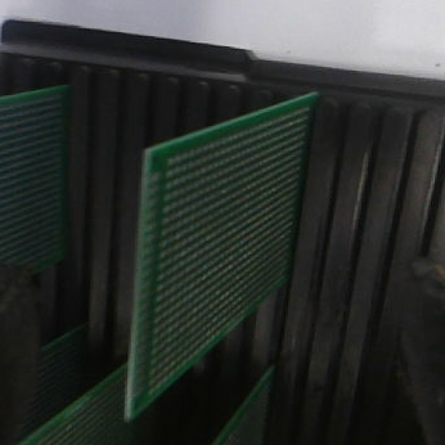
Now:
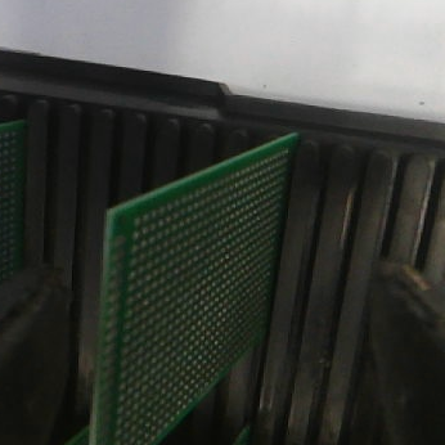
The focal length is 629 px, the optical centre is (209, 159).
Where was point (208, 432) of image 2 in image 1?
[237, 371]
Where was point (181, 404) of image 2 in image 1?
[210, 334]
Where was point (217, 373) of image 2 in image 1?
[243, 310]
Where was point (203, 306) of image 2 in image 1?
[230, 246]
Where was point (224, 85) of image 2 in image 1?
[250, 51]
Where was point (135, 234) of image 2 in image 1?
[169, 173]
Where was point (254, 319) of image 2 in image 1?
[277, 265]
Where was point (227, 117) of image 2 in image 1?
[252, 80]
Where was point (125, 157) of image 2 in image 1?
[159, 117]
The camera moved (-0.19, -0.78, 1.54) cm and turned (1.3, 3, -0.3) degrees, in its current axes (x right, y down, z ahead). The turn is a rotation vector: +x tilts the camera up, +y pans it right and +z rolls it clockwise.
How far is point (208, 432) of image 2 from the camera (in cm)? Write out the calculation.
In image 1: (237, 371)
Lens distortion: small
With the camera's turn undone = (237, 371) rotated by (-1.3, -3, 0.3) degrees = (203, 387)
Disparity in y = 387 - 432 = -45 px
Pixels from centre = 387 - 159 = 228 px
Depth = (focal length × move down - pixels from centre × move ahead) / disparity = (629 × (-0.78) - 228 × 1.54) / (-45) = (-490.62 - 351.12) / (-45) = -841.74 / (-45) = 18.7 cm
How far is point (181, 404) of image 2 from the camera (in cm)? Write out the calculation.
In image 1: (210, 334)
Lens distortion: small
With the camera's turn undone = (210, 334) rotated by (-1.3, -3, 0.3) degrees = (176, 350)
Disparity in y = 350 - 404 = -54 px
Pixels from centre = 350 - 159 = 191 px
Depth = (focal length × move down - pixels from centre × move ahead) / disparity = (629 × (-0.78) - 191 × 1.54) / (-54) = (-490.62 - 294.14) / (-54) = -784.76 / (-54) = 14.5 cm
